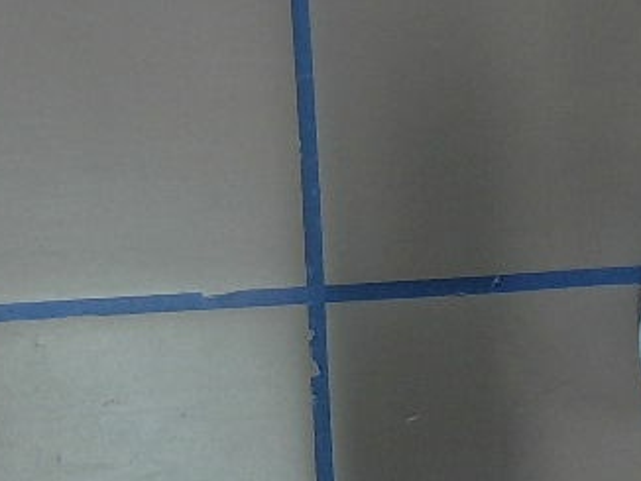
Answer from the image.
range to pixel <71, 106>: 49.7 cm.
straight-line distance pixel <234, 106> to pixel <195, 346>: 13.5 cm.
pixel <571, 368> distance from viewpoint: 51.6 cm.
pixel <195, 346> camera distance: 50.5 cm.
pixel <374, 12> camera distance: 50.3 cm.
